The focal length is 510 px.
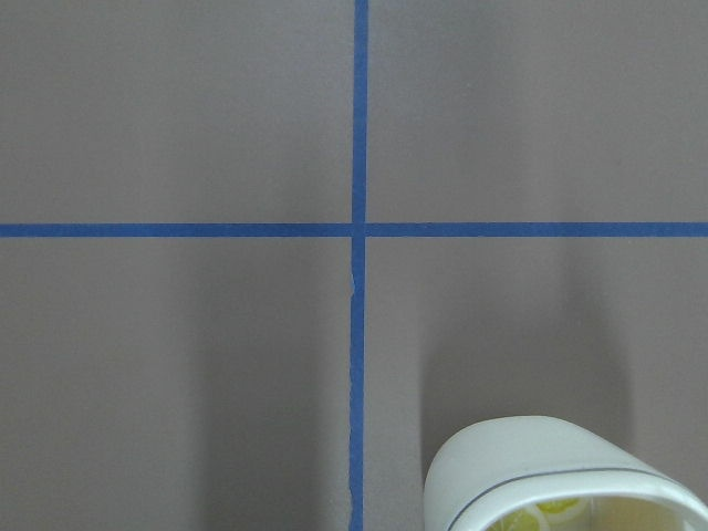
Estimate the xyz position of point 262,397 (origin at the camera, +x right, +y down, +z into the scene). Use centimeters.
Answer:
(-6.6, 9.5, 36.5)

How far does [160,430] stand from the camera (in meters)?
0.368

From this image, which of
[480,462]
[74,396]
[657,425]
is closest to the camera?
[480,462]

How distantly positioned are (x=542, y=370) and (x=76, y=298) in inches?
13.33

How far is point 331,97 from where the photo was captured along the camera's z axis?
0.372 metres

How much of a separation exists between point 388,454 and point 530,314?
0.456 feet

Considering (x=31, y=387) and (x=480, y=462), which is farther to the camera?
(x=31, y=387)

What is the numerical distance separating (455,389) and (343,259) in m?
0.121

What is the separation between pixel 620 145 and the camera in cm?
35.9

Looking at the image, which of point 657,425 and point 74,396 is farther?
point 74,396

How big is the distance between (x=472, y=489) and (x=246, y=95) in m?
0.299

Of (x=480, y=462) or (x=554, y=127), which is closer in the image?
(x=480, y=462)

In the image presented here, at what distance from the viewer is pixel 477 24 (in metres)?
0.368

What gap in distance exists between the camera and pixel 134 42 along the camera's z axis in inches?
15.06

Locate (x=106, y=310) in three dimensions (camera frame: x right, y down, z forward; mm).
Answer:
(-182, 34, 374)

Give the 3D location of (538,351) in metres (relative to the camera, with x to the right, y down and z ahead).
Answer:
(0.127, 0.061, 0.355)

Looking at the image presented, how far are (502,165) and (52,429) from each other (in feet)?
1.238

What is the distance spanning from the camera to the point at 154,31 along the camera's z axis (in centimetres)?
38.2

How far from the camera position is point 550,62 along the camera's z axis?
1.194ft

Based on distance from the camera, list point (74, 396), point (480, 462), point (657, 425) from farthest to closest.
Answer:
1. point (74, 396)
2. point (657, 425)
3. point (480, 462)

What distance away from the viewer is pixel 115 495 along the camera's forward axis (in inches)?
14.46

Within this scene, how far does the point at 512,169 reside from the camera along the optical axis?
0.362 metres

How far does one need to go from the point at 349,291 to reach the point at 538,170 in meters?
0.159
